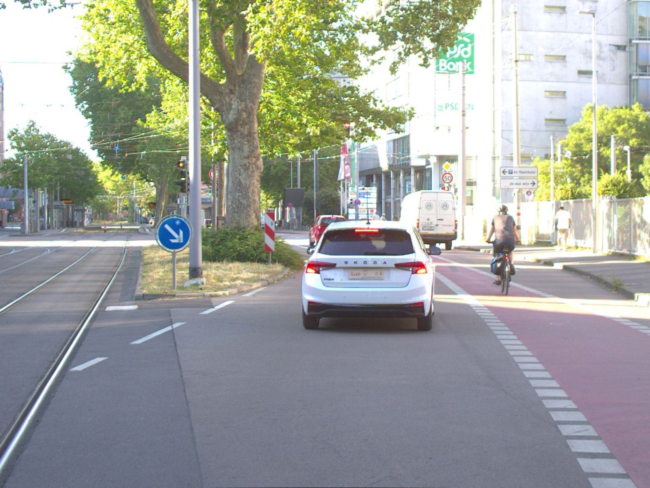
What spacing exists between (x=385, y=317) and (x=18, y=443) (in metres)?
8.49

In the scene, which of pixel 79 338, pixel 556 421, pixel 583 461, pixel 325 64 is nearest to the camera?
pixel 583 461

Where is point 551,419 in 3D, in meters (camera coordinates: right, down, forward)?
(1.73, 1.33, 10.69)

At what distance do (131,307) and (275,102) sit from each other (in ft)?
72.2

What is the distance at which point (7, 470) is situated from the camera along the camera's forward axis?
28.3 ft

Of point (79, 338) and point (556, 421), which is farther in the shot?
point (79, 338)

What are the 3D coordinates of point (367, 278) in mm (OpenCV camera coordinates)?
(542, 432, 17531)

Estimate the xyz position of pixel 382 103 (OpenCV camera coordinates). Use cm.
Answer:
(200, -484, 4830)

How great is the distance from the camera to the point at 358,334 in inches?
700

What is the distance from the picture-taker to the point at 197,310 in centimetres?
2171

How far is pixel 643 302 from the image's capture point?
1030 inches

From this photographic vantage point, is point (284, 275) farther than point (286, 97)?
No

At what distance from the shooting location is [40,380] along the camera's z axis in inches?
510

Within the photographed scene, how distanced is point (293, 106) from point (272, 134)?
2.65 metres

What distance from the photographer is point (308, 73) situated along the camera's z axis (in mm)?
47188

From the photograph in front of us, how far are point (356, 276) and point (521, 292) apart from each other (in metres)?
10.5

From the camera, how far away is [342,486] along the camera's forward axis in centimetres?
798

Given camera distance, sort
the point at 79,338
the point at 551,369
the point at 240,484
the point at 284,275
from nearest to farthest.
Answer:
the point at 240,484 < the point at 551,369 < the point at 79,338 < the point at 284,275

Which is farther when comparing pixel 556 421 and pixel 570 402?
pixel 570 402

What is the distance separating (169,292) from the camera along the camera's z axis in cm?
2474

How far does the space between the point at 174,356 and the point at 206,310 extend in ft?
22.3

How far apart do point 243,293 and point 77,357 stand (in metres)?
10.4

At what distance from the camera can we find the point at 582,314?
2198cm
